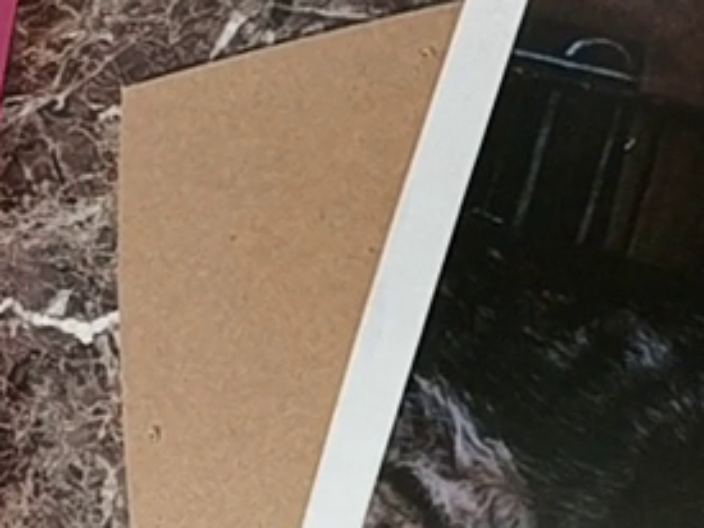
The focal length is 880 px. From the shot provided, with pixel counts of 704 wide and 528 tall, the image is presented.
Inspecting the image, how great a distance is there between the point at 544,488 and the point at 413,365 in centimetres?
4.6

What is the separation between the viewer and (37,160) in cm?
31.1

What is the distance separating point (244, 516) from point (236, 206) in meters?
0.089

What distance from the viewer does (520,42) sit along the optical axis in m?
0.219

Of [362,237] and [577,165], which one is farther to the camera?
[362,237]

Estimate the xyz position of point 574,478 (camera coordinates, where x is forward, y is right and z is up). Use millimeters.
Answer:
(200, 52, -51)

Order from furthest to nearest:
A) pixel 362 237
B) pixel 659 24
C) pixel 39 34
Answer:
pixel 39 34 → pixel 362 237 → pixel 659 24

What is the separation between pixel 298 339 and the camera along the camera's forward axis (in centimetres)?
24.2

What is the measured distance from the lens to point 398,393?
225mm

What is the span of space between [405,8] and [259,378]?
112 mm

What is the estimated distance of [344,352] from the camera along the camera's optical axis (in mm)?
234

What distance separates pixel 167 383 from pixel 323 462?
0.194 feet

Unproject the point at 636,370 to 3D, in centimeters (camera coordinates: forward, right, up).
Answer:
(19.6, 6.6, -2.5)

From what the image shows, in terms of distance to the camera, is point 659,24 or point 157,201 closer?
point 659,24

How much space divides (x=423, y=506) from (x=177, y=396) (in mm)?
85

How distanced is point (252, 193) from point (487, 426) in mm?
97

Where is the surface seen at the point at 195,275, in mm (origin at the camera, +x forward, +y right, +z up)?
(262, -47, -3)

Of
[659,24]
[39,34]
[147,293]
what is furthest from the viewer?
[39,34]

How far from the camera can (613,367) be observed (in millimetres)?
198

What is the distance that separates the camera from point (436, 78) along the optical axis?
229 mm

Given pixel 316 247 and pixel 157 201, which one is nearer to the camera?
pixel 316 247

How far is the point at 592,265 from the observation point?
0.204m

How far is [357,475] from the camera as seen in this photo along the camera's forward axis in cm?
22.8
